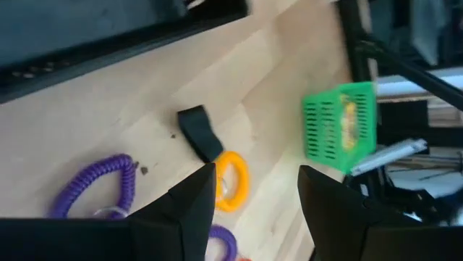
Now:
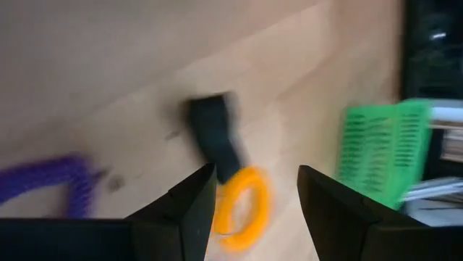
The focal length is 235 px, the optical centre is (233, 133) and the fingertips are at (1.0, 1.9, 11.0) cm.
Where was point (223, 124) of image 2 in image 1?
[207, 125]
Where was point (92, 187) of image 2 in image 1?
[133, 171]
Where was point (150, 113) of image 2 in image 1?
[156, 124]
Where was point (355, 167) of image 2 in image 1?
[318, 142]
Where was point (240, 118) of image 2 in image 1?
[216, 119]
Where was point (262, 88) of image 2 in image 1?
[229, 96]
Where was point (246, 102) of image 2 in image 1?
[218, 107]
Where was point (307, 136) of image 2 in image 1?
[273, 124]
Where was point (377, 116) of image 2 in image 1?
[326, 101]
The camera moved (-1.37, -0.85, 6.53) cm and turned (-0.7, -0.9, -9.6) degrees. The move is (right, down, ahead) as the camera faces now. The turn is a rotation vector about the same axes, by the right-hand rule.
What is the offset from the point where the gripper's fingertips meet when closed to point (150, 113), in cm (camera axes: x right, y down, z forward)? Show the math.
Match in image 1: (156, 124)
Lens distortion: small
Without the rotation = (156, 124) rotated by (0.7, 0.9, 9.6) degrees = (163, 109)
Parallax in x = 163 - 150 = 13 px
Pixels from centre = 163 - 233 = -70 px
Depth = (focal length * move right - pixels from centre * move ahead) / parallax = (235 * (-1.37) - (-70) * 6.53) / 13 = (-321.95 - (-457.1)) / 13 = 135.15 / 13 = 10.4 cm
Right of the camera = (x - centre x) * depth / focal length = (150 - 233) * 10.4 / 235 = -3.7 cm
Down from the camera = (y - centre y) * depth / focal length = (113 - 133) * 10.4 / 235 = -0.9 cm
From the fingertips = (right, down, depth) - fingertips = (-3.7, -0.9, 10.4) - (1.0, 1.9, 11.0) = (-4.7, -2.8, -0.6) cm
Between the fingers? no
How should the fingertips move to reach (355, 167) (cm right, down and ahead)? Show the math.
Match in image 1: (318, 142)
Lens distortion: small
Without the rotation = (318, 142) rotated by (0.7, 0.9, 9.6) degrees = (320, 154)
Parallax in x = 320 - 355 = -35 px
Pixels from centre = 320 - 233 = 87 px
Depth = (focal length * move right - pixels from centre * move ahead) / parallax = (235 * (-1.37) - 87 * 6.53) / (-35) = (-321.95 - 568.11) / (-35) = -890.06 / (-35) = 25.4 cm
Right of the camera ~ 13.3 cm
Down from the camera ~ 3.8 cm
From the fingertips = (right, down, depth) - fingertips = (13.3, 3.8, 25.4) - (1.0, 1.9, 11.0) = (12.3, 1.9, 14.4) cm
Between the fingers? no
